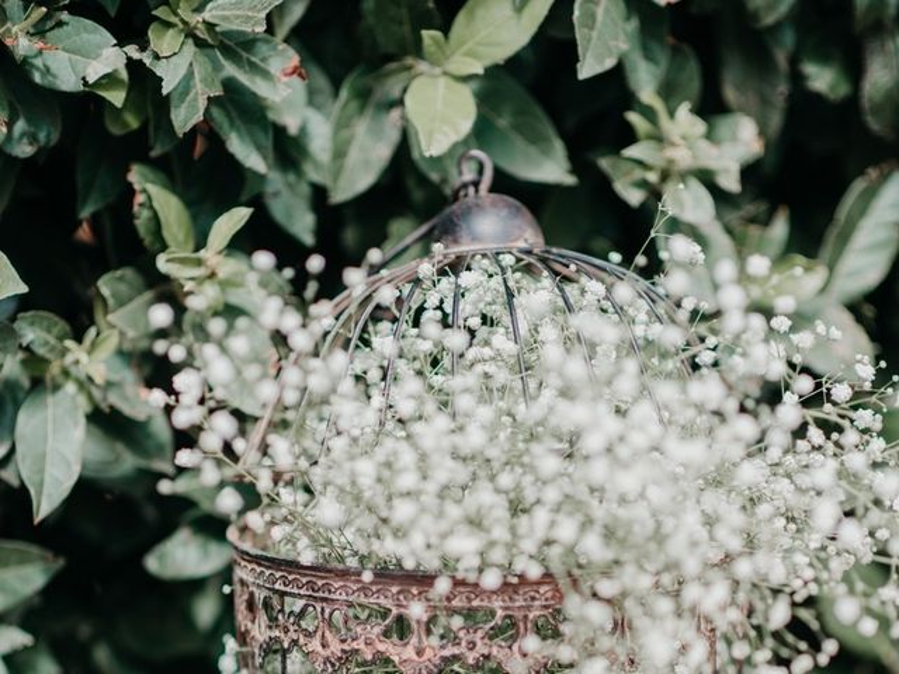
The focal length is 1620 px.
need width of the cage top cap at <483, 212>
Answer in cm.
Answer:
Probably around 4.4 cm.
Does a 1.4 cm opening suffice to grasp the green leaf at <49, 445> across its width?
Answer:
No
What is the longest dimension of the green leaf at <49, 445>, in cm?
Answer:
It measures roughly 5.9 cm.
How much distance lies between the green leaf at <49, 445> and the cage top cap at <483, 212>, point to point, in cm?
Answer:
That's roughly 22.2 cm.
